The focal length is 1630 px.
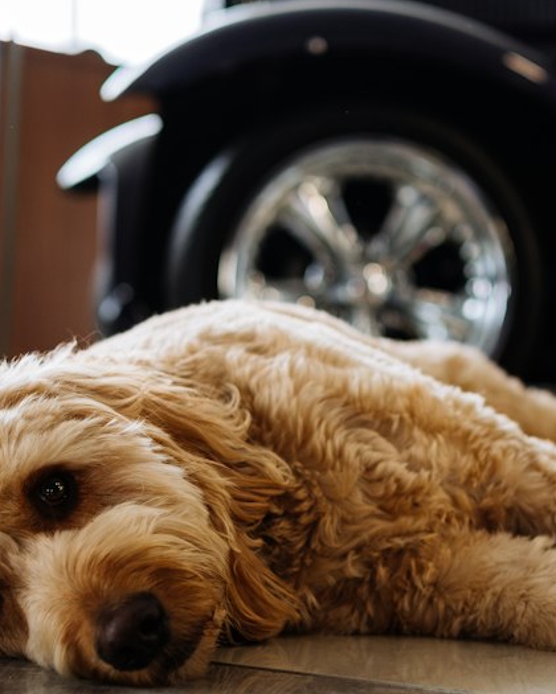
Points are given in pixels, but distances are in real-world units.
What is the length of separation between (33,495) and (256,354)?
19.5 inches

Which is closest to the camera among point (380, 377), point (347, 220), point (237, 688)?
point (237, 688)

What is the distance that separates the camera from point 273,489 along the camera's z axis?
213 centimetres

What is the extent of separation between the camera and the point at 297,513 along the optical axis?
217 centimetres

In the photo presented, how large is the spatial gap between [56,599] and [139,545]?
0.12m

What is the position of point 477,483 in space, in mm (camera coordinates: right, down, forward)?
(280, 192, 2276)

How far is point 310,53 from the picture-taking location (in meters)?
4.19

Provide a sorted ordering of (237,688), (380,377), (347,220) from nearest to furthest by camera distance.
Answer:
(237,688) → (380,377) → (347,220)

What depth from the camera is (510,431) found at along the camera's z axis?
2354 mm

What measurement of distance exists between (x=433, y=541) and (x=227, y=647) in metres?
0.31

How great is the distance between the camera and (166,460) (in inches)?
79.2

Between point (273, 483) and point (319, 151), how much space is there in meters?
2.20

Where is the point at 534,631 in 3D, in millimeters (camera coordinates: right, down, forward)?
(338, 376, 2131)

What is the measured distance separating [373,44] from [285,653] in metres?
2.35

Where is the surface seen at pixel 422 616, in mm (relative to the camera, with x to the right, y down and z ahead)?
(198, 369, 2215)

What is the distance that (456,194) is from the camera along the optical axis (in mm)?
4172

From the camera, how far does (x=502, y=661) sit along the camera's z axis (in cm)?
203

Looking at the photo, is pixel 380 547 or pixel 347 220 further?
pixel 347 220

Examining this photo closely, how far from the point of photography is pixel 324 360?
2.36 meters

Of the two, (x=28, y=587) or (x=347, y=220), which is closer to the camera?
(x=28, y=587)

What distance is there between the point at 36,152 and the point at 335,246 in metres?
6.89

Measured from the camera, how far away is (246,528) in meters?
2.11

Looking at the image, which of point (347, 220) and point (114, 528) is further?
point (347, 220)
